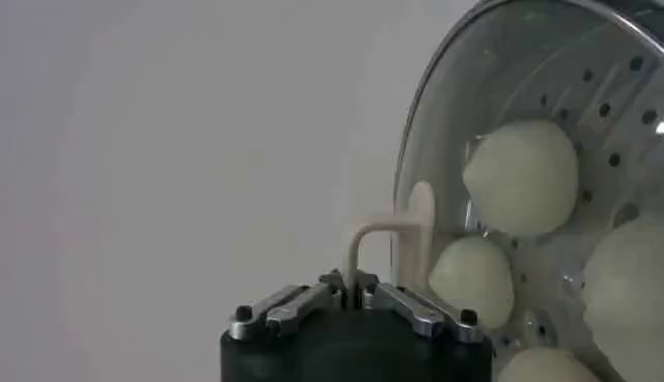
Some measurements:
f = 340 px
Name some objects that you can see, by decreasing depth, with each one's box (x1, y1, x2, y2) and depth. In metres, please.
1. white steamed bun: [428, 237, 515, 329], 0.258 m
2. white steamed bun: [463, 120, 578, 236], 0.200 m

